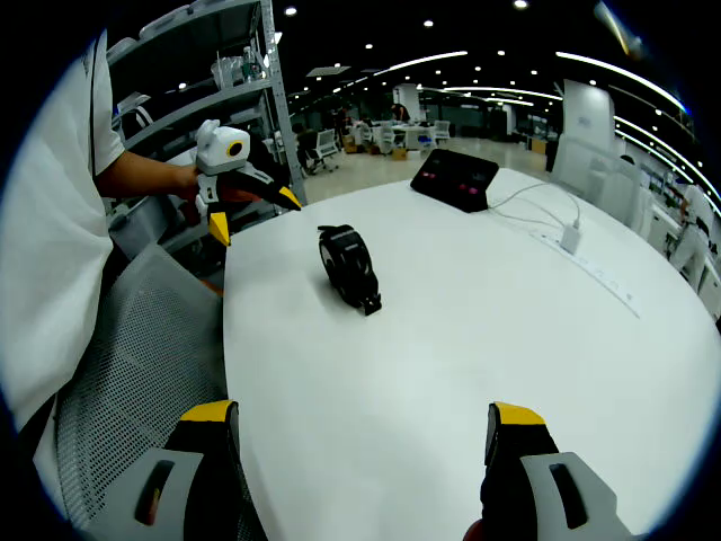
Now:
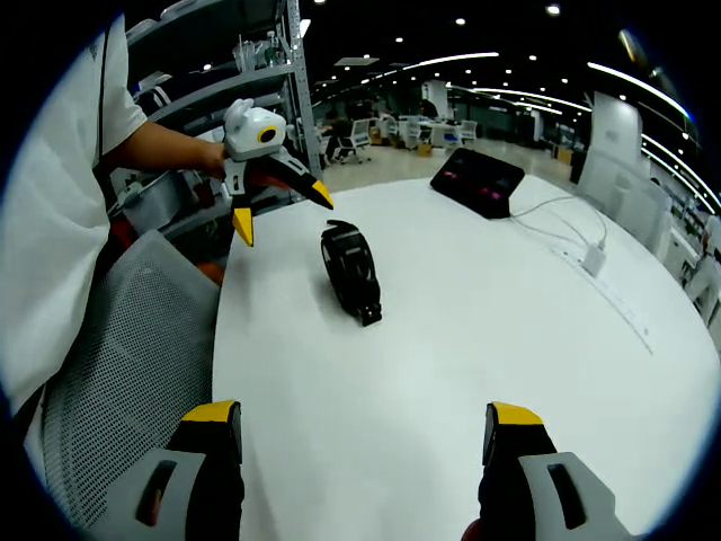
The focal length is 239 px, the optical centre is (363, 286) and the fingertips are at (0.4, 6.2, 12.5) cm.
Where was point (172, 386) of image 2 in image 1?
[183, 393]
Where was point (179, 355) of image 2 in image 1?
[187, 364]
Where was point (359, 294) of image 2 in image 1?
[359, 288]
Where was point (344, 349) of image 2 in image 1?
[345, 343]
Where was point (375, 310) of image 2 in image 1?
[375, 299]
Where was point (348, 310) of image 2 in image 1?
[350, 302]
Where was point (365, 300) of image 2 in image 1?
[365, 292]
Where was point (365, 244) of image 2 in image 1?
[361, 240]
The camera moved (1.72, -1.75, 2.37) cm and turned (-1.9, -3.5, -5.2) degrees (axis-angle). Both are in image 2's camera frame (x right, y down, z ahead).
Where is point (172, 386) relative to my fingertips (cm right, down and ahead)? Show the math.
Match in image 1: (183, 393)
Lens distortion: too large to triangulate
Depth by eye ≈ 19.3 cm
Right of the camera ≈ -22.0 cm
Down from the camera ≈ 11.5 cm
Offset = (right, down, depth) - fingertips = (-22.0, 11.5, 19.3) - (0.4, 6.2, 12.5) = (-22.4, 5.3, 6.8) cm
Between the fingers? no
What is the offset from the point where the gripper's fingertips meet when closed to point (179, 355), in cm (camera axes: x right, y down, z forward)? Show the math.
Match in image 1: (187, 364)
Lens distortion: too large to triangulate
Depth by eye ≈ 22.9 cm
Right of the camera ≈ -23.4 cm
Down from the camera ≈ 8.8 cm
Offset = (right, down, depth) - fingertips = (-23.4, 8.8, 22.9) - (0.4, 6.2, 12.5) = (-23.8, 2.6, 10.4) cm
Between the fingers? no
